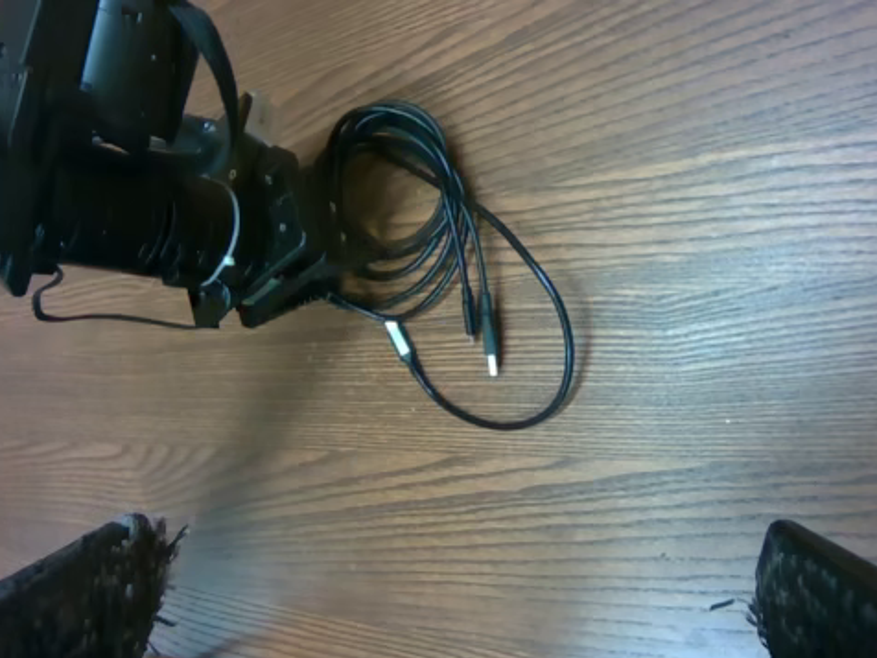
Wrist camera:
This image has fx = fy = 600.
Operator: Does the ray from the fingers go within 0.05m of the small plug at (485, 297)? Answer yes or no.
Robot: no
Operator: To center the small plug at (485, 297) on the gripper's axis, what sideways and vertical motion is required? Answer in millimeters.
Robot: right by 8mm, then down by 67mm
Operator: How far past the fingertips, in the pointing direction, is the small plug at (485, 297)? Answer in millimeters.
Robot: 280mm
